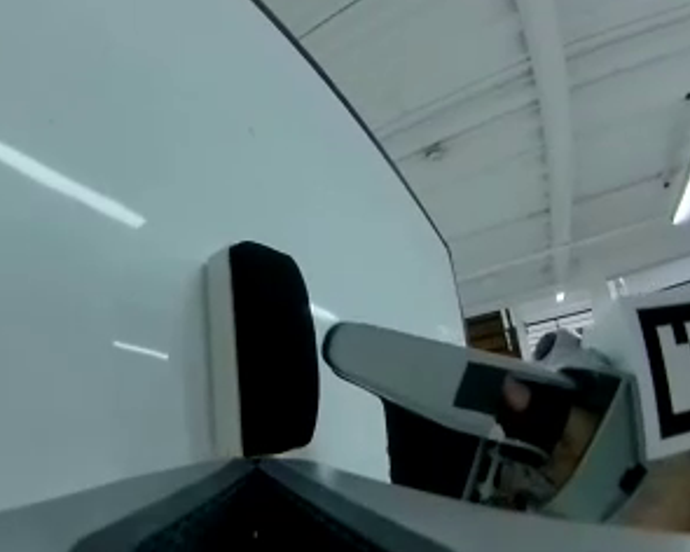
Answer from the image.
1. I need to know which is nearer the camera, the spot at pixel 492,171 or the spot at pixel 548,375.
The spot at pixel 548,375
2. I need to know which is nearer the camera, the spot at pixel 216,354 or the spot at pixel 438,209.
The spot at pixel 216,354
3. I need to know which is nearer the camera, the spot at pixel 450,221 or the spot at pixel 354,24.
The spot at pixel 354,24
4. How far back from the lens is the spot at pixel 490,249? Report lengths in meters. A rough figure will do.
3.2 m
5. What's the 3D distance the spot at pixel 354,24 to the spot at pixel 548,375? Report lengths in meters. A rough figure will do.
1.8 m
